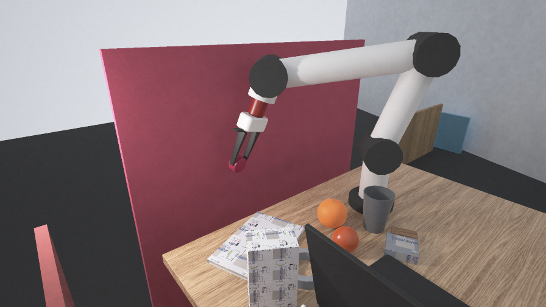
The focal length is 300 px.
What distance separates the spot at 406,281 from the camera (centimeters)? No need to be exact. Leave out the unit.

67

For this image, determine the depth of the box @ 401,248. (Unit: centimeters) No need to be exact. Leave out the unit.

75

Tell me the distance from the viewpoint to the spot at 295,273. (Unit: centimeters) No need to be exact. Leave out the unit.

57

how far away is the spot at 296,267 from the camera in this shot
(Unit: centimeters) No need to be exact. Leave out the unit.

56

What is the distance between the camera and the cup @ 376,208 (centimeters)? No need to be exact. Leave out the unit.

80

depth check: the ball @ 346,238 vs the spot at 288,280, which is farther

ball @ 346,238

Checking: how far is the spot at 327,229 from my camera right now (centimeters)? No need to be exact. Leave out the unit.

85

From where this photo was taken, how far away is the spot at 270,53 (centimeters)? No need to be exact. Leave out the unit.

99

